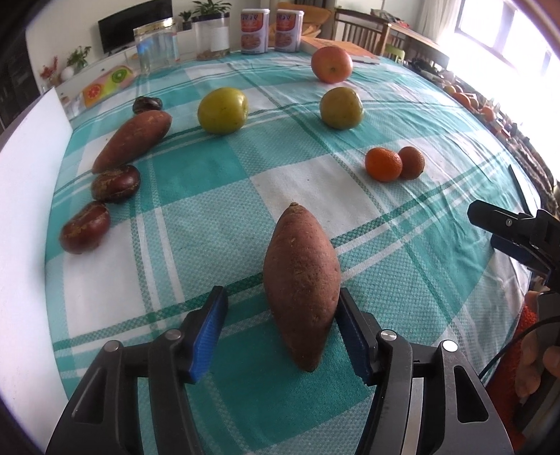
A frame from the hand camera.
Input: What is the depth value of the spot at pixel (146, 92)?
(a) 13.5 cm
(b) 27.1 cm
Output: b
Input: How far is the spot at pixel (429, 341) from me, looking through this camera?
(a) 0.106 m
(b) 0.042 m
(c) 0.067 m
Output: a
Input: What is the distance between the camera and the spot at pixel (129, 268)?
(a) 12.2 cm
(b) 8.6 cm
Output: a
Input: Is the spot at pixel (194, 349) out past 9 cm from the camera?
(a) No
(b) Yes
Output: a
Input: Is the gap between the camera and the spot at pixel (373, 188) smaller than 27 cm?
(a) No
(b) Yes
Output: b
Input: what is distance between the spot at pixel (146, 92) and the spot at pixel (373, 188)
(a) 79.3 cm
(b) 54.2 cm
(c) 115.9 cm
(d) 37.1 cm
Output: d
